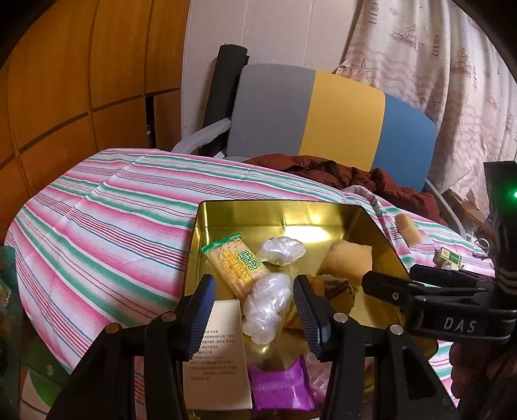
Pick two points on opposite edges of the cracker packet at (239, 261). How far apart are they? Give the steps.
Actual size ≈ 5.2 cm
Edge pixels: (222, 278), (252, 251)
Size in the image = sqrt((252 - 222)^2 + (278 - 251)^2) = 40 px
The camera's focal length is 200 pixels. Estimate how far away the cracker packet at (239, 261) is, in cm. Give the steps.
Distance from the camera = focal length * actual size / size in the image = 200 * 5.2 / 40 = 26.0 cm
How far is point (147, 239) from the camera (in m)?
0.28
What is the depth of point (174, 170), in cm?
45.6
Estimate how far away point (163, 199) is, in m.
0.36
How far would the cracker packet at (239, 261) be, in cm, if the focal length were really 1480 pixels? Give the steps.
Distance from the camera = focal length * actual size / size in the image = 1480 * 5.2 / 40 = 192.4 cm
